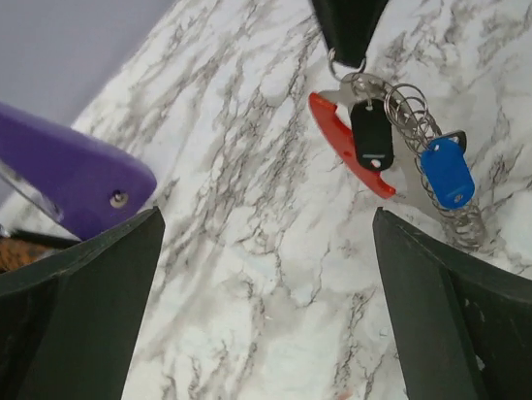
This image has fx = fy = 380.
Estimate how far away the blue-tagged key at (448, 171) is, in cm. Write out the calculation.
Actual span: about 2.2 cm
Opposite edges: (427, 176), (468, 168)
Apparent span = sqrt((468 - 427)^2 + (176 - 168)^2) = 42 px
Depth = focal length * actual span / apparent span = 380 * 2.2 / 42 = 19.9 cm
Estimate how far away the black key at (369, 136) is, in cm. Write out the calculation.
Actual span: about 2.0 cm
Opposite edges: (354, 139), (390, 133)
Apparent span = sqrt((390 - 354)^2 + (139 - 133)^2) = 36 px
Depth = focal length * actual span / apparent span = 380 * 2.0 / 36 = 21.1 cm
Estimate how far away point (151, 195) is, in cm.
46.0
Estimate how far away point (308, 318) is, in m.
0.298
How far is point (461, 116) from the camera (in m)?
0.331
